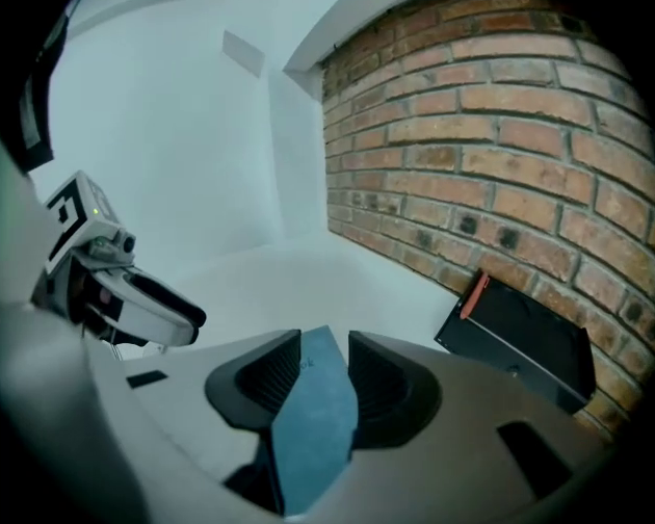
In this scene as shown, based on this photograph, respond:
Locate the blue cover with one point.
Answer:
(315,421)

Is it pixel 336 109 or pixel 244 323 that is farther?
pixel 336 109

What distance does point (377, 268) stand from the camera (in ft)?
1.280

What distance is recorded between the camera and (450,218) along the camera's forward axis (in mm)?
257

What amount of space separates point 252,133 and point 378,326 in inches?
26.10

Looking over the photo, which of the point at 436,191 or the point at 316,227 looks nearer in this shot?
the point at 436,191

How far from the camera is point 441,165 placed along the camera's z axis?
0.775 feet

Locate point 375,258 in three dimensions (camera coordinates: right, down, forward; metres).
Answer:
(0.138, -0.010, 0.438)

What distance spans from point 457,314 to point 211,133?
773 millimetres

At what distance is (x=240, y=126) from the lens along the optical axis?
38.2cm

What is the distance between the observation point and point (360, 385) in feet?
0.270

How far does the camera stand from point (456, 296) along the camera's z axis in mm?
275

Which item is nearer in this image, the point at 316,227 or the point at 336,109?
the point at 336,109

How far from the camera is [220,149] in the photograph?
0.394 m

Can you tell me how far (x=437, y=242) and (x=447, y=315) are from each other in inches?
5.94

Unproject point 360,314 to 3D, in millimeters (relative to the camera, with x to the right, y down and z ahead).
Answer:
(57, 92, 264)

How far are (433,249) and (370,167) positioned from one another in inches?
10.60

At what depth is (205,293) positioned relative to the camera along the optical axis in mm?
318
